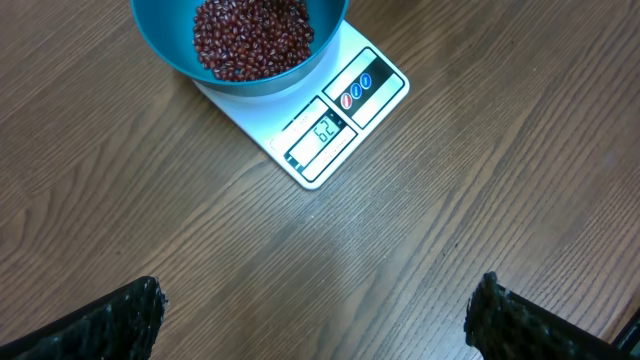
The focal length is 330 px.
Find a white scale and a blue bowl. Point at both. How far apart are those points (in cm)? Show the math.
White scale: at (310, 121), depth ≈ 31.4 cm
Blue bowl: at (163, 16), depth ≈ 27.1 cm
Gap across the image ≈ 14.7 cm
Depth gap = 31.4 - 27.1 = 4.3 cm
Distance = sqrt(gap across the image^2 + depth gap^2) = sqrt(14.7^2 + 4.3^2) = 15.3 cm
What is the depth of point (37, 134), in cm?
32.7
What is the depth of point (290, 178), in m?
0.325
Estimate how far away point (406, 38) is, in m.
0.352
